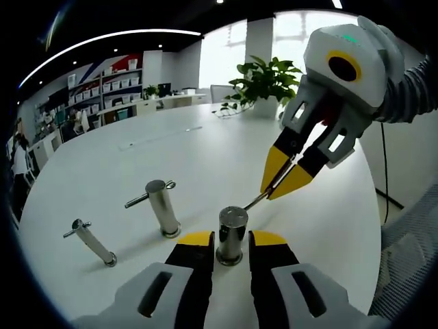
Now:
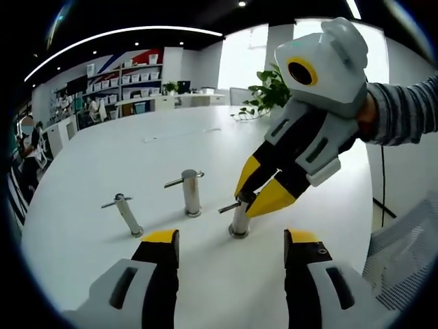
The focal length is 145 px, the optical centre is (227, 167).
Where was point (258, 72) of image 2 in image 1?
[238, 66]
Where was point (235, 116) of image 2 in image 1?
[217, 113]
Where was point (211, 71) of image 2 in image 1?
[192, 71]
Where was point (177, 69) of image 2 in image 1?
[157, 72]
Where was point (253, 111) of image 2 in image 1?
[235, 105]
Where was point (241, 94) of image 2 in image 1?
[223, 91]
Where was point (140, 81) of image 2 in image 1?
[121, 87]
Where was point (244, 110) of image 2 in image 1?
[226, 105]
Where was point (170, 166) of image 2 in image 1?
[145, 175]
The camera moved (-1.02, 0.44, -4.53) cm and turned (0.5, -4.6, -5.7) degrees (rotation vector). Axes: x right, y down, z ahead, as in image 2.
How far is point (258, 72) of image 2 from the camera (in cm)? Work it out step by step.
Match in image 1: (238, 66)
Lens distortion: too large to triangulate
Estimated depth: about 71.3 cm
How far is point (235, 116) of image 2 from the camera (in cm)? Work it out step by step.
Match in image 1: (217, 113)
Lens distortion: small
Without the rotation = (217, 113) rotated by (-0.5, 4.6, 5.7) degrees = (234, 114)
Parallax in y = 114 - 116 = -2 px, too small to triangulate
Estimated depth: about 80.9 cm
